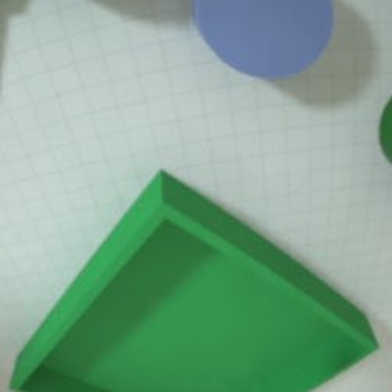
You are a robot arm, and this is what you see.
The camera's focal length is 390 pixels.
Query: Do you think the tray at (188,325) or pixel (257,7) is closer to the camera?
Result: Pixel (257,7).
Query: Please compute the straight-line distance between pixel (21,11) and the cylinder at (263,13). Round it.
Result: 12 centimetres.
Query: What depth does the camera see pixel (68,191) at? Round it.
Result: 24 centimetres.
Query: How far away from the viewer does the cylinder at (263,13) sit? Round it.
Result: 17 centimetres.
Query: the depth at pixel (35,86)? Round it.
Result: 20 centimetres.
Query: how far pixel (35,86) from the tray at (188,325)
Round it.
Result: 21 centimetres.
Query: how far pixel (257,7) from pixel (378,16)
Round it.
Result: 8 centimetres.
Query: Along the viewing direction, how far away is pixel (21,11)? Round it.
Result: 18 centimetres.
